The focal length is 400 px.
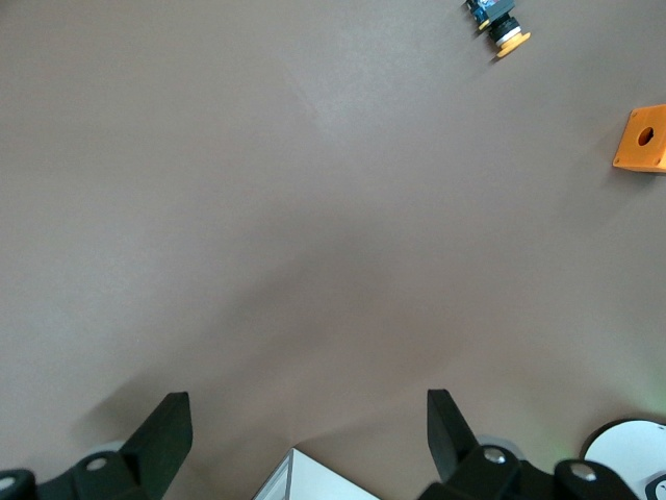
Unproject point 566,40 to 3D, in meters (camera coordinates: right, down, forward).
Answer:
(0.278, -0.254, 0.479)

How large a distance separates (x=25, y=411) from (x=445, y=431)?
68.3 centimetres

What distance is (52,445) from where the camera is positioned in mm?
589

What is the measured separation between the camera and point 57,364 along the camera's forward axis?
55.9cm

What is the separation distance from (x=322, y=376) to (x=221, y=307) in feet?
0.566

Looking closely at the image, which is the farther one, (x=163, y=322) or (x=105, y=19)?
(x=163, y=322)

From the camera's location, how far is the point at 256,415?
58.7cm

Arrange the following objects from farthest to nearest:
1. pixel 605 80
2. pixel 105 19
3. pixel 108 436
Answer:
pixel 108 436, pixel 605 80, pixel 105 19

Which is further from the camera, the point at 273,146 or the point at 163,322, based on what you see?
the point at 163,322

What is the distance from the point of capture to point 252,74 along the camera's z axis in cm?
47.8

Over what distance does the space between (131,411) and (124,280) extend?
20.0 cm

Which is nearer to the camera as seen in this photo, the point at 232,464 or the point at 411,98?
the point at 411,98

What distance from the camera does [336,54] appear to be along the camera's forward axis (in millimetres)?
476

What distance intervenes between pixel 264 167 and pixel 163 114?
0.136 m

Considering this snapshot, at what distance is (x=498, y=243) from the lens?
0.537 m

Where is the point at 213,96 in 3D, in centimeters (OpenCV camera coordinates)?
(-14.6, -18.7, 48.3)

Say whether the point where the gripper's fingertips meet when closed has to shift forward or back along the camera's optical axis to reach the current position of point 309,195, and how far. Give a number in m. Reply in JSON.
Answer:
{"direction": "forward", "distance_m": 0.351}

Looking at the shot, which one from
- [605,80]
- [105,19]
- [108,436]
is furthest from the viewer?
[108,436]

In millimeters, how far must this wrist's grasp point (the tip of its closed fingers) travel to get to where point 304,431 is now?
480

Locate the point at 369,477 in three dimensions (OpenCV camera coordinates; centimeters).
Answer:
(5.3, 34.9, 61.7)

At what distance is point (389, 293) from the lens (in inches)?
21.61

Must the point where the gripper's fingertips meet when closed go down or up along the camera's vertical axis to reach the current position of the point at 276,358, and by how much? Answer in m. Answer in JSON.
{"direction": "down", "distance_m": 0.091}

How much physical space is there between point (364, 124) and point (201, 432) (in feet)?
1.620

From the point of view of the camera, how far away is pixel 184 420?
0.147 m

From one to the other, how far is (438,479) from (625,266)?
41.7 cm

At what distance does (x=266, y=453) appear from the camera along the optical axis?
60.3 centimetres

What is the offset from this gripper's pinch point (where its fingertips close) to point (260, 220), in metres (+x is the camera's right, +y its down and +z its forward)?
(-0.086, -0.100, 0.357)
